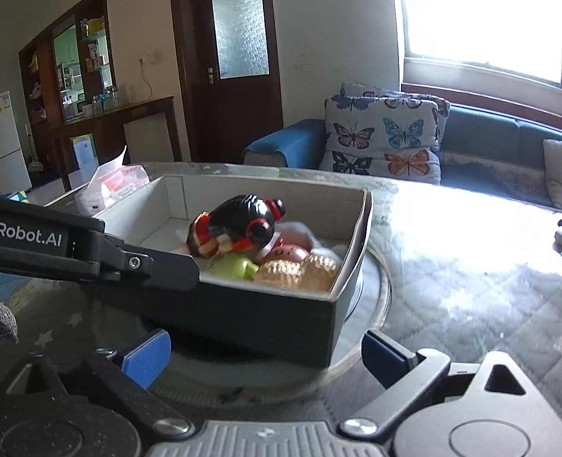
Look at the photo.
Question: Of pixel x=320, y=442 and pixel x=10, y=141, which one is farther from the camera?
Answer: pixel x=10, y=141

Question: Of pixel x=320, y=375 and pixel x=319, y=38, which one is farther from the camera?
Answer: pixel x=319, y=38

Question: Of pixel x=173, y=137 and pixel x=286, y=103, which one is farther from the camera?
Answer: pixel x=173, y=137

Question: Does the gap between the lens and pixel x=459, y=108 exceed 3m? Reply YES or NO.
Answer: NO

